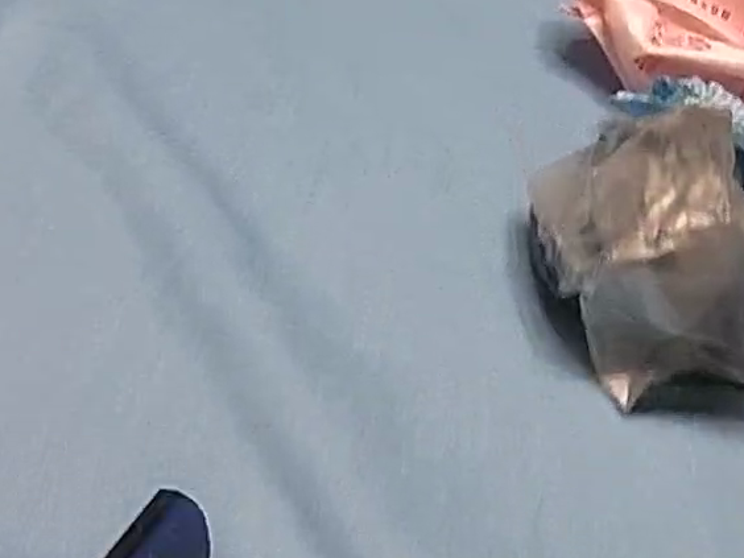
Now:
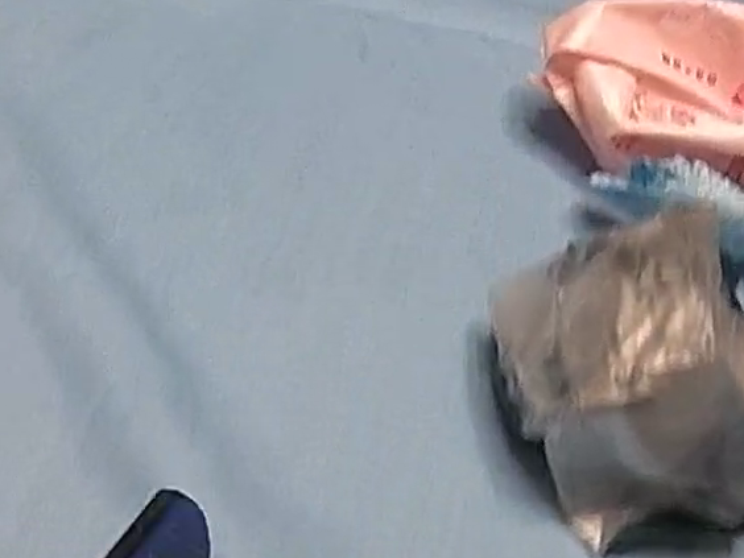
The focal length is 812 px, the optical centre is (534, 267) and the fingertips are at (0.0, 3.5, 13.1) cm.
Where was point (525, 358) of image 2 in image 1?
[562, 228]
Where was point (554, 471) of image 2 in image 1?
[588, 328]
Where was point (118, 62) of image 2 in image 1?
out of view
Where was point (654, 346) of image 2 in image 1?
[676, 210]
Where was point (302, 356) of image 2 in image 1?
[360, 231]
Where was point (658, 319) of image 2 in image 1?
[681, 189]
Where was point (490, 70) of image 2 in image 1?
[524, 5]
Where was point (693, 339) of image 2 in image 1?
[711, 206]
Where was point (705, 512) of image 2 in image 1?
[721, 371]
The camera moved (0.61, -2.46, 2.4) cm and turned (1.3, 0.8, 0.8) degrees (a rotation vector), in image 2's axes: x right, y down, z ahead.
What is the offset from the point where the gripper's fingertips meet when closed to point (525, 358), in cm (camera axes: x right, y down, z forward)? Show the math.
In image 1: (562, 228)
Lens distortion: small
With the camera's turn undone = (562, 228) rotated by (-1.3, -0.8, -0.8) degrees = (550, 246)
Disparity in y = 246 - 358 = -112 px
Pixels from centre = 246 - 267 = -21 px
Depth = (focal length · move down - pixels from centre · move ahead) / disparity = (812 · (-2.46) - (-21) · 2.4) / (-112) = (-1997.52 - (-50.4)) / (-112) = -1947.12 / (-112) = 17.4 cm
Right of the camera = (x - centre x) · depth / focal length = (525 - 534) · 17.4 / 812 = -0.2 cm
Down from the camera = (y - centre y) · depth / focal length = (358 - 267) · 17.4 / 812 = 1.9 cm
From the fingertips = (right, down, depth) - fingertips = (-0.2, 1.9, 17.4) - (0.0, 3.5, 13.1) = (-0.2, -1.6, 4.3) cm
Would the fingertips close on that exact spot? no
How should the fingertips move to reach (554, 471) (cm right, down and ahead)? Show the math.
In image 1: (588, 328)
Lens distortion: small
With the camera's turn undone = (588, 328) rotated by (-1.3, -0.8, -0.8) degrees = (578, 346)
Disparity in y = 346 - 471 = -125 px
Pixels from centre = 346 - 267 = 79 px
Depth = (focal length · move down - pixels from centre · move ahead) / disparity = (812 · (-2.46) - 79 · 2.4) / (-125) = (-1997.52 - 189.6) / (-125) = -2187.12 / (-125) = 17.5 cm
Right of the camera = (x - centre x) · depth / focal length = (554 - 534) · 17.5 / 812 = 0.4 cm
Down from the camera = (y - centre y) · depth / focal length = (471 - 267) · 17.5 / 812 = 4.4 cm
From the fingertips = (right, down, depth) - fingertips = (0.4, 4.4, 17.5) - (0.0, 3.5, 13.1) = (0.4, 0.9, 4.4) cm
Would the fingertips close on that exact spot? no
